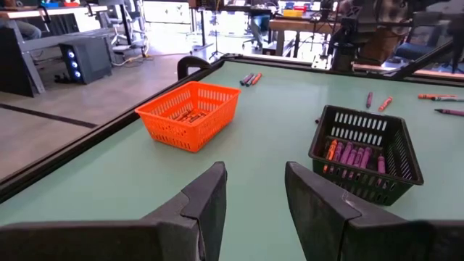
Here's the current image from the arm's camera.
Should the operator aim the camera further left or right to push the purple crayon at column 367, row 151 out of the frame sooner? left
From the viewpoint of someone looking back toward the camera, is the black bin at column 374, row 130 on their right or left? left
